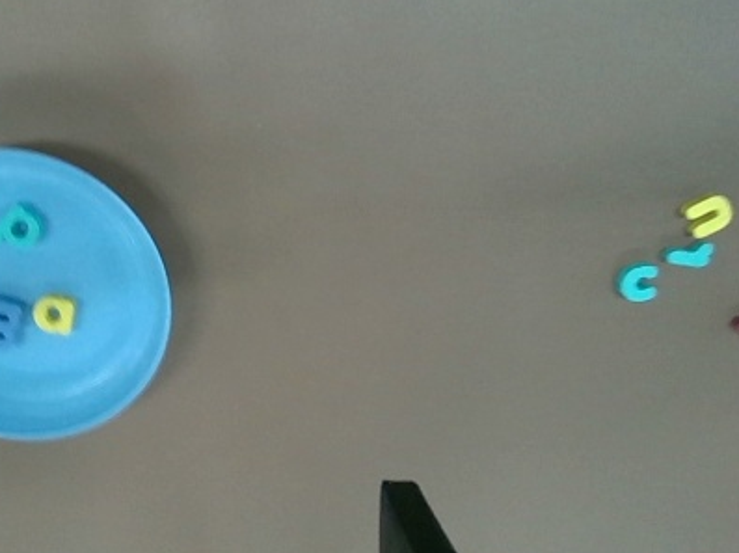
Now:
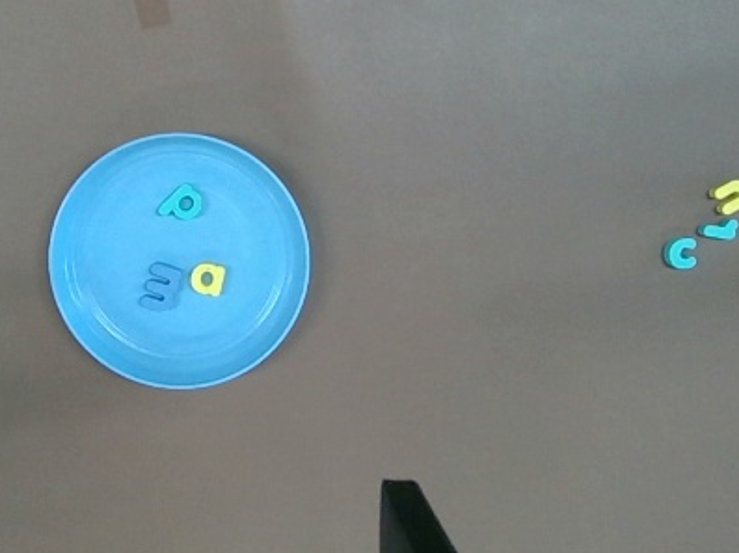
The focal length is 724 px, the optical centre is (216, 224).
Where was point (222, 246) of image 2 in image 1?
[69, 277]
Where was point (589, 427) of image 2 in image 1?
[512, 471]
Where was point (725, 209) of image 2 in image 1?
[698, 230]
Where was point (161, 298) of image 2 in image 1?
[1, 336]
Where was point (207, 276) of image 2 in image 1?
[53, 311]
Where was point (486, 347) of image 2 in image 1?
[394, 386]
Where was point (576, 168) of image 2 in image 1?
[513, 180]
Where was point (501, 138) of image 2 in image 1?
[418, 144]
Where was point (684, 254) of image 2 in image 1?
[641, 284]
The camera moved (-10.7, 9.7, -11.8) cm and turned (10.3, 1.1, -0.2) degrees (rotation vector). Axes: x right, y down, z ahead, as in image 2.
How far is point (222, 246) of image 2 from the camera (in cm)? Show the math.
Match in image 1: (69, 277)
Lens distortion: small
With the camera's turn undone = (69, 277) rotated by (-10.3, -1.1, 0.2) degrees = (49, 411)
Disparity in x = 49 - 222 = -173 px
Pixels from centre = 49 - 216 = -167 px
Depth = (focal length * move right - pixels from centre * move ahead) / disparity = (724 * (-10.7) - (-167) * (-11.8)) / (-173) = (-7746.8 - 1970.6) / (-173) = -9717.4 / (-173) = 56.2 cm
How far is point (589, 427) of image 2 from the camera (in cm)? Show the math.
Match in image 1: (512, 471)
Lens distortion: small
With the camera's turn undone = (512, 471) rotated by (-10.3, -1.1, 0.2) degrees = (519, 626)
Disparity in y = 626 - 427 = 199 px
Pixels from centre = 626 - 224 = 402 px
Depth = (focal length * move down - pixels from centre * move ahead) / disparity = (724 * 9.7 - 402 * (-11.8)) / 199 = (7022.8 - (-4743.6)) / 199 = 11766.4 / 199 = 59.1 cm
